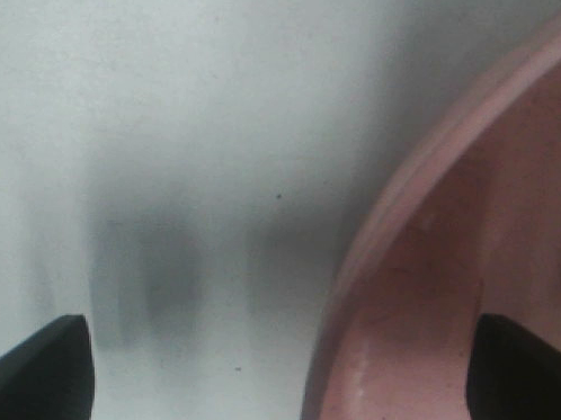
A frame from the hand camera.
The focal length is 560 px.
The distance of the surface at (234, 267) from the surface at (300, 15) is about 5.5 cm.
From where the picture was taken, the surface at (20, 164) is about 11.6 cm away.
In camera coordinates, the surface at (436, 72) has a depth of 11.4 cm.
Measured from the camera, the surface at (300, 15) is 10.9 cm away.
The z-distance from the camera to the surface at (376, 363) is 13.2 cm.
The surface at (70, 311) appears at a camera distance of 12.6 cm.
